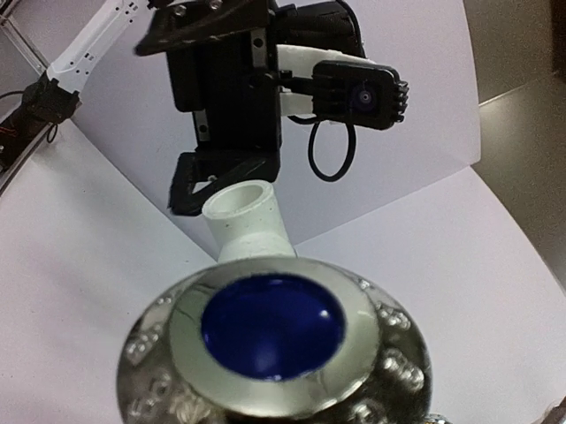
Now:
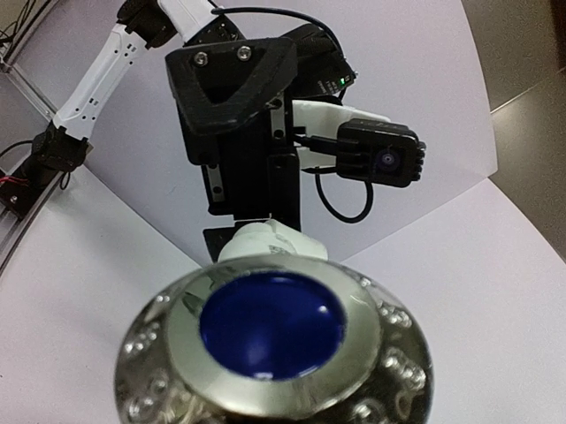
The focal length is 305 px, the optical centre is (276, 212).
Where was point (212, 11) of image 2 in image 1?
out of view
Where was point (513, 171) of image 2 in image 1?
[496, 163]
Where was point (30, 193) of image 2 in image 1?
[17, 144]
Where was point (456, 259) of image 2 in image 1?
[434, 241]
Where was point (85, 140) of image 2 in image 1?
[76, 93]
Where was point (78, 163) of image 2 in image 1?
[66, 116]
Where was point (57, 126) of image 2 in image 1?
[50, 78]
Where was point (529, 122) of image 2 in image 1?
[517, 118]
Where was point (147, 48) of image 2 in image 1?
[149, 7]
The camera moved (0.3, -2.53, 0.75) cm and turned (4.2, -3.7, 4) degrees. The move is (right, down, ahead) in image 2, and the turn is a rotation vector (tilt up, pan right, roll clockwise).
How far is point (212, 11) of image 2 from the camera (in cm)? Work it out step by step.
In image 1: out of view, so can't triangulate
Estimated depth ≈ 27.9 cm
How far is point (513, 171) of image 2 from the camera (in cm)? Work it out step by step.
In image 1: (496, 163)
Lens distortion: too large to triangulate
Estimated depth ≈ 87.3 cm
